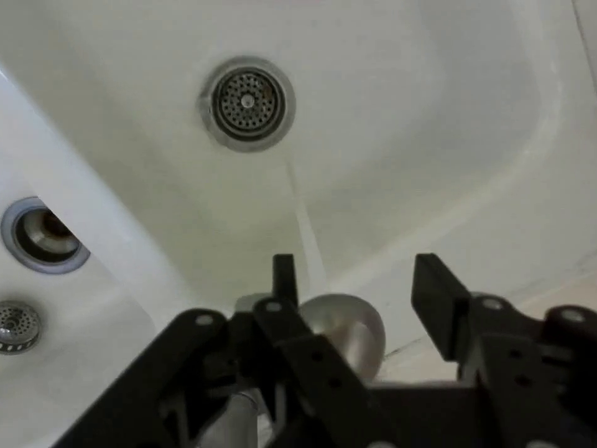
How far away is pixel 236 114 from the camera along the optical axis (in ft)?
1.821

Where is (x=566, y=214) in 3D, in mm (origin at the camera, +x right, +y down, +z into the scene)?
(245, -8, 433)

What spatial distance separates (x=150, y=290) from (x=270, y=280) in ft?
0.459

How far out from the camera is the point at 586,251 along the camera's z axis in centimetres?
45.2

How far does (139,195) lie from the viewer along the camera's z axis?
0.553 meters

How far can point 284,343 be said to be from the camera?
0.333 feet

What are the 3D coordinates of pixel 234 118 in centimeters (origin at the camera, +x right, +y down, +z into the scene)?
(-7.9, -12.9, 55.7)

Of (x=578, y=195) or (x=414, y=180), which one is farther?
(x=414, y=180)

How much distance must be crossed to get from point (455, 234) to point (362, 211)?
11.7 centimetres

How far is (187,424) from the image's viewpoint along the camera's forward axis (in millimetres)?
104

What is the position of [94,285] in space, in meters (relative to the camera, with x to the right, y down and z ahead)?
(-0.290, 0.088, 0.635)

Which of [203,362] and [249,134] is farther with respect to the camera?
[249,134]

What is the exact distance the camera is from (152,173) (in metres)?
0.561

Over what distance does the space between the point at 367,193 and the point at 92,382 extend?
453 mm

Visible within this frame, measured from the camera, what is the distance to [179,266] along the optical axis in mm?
459

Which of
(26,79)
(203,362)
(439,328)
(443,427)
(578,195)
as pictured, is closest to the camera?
(443,427)

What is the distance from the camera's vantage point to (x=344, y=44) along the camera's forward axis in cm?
52.7

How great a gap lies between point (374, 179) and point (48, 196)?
357 mm

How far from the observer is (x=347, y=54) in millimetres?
533

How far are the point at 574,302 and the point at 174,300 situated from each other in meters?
0.397

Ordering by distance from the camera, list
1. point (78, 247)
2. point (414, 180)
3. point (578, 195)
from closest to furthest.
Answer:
point (578, 195)
point (414, 180)
point (78, 247)

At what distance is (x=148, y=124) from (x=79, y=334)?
334 mm

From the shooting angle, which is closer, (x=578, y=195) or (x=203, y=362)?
(x=203, y=362)
